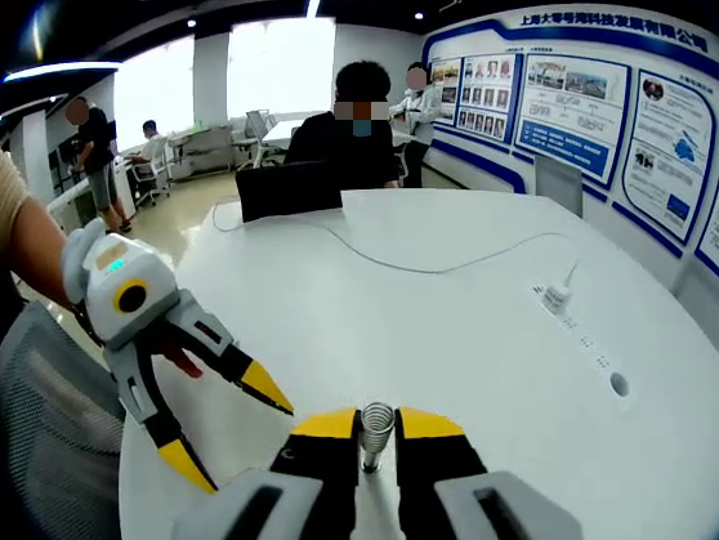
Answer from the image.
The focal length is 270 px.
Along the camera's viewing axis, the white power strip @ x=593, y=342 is 0.28 meters out.
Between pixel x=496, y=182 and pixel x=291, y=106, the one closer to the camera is pixel x=496, y=182.
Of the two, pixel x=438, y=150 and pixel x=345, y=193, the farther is pixel x=438, y=150.
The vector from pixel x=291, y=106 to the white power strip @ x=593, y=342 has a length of 4.54 meters.
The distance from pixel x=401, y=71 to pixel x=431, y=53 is 0.61 meters.
